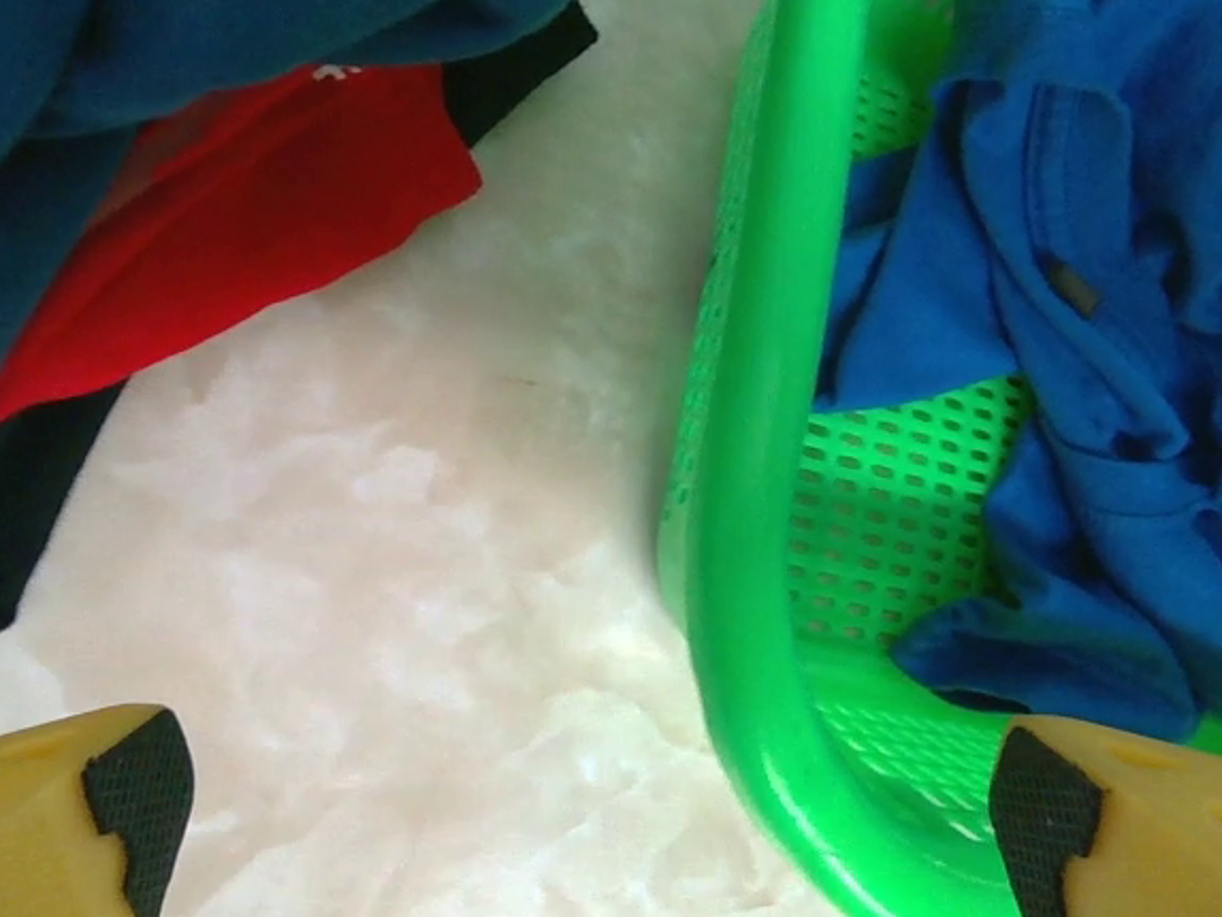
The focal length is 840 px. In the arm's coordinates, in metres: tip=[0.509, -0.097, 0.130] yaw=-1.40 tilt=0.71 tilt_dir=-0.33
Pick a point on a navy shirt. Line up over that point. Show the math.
Navy shirt: pixel (235, 13)
Going straight down, the gripper lands at: (405, 662)
Gap right in the image: about -0.044 m
Gap up in the image: about 0.093 m
Image right, in the arm's axes = (cos(yaw), sin(yaw)) = (cos(-1.40), sin(-1.40)) = (0.170, -0.985)
Image up, in the arm's axes = (-sin(yaw), cos(yaw)) = (0.985, 0.170)
Move = gap right * image right + gap up * image up = -0.044 * (0.170, -0.985) + 0.093 * (0.985, 0.170) = (0.084, 0.059) m
Target = tip + move = (0.509, -0.097) + (0.084, 0.059) = (0.593, -0.038) m
Length of the move = sqrt(0.084^2 + 0.059^2) = 0.103 m
Lined up before moving (within 0.02 m)? 0.103 >= 0.02, so no
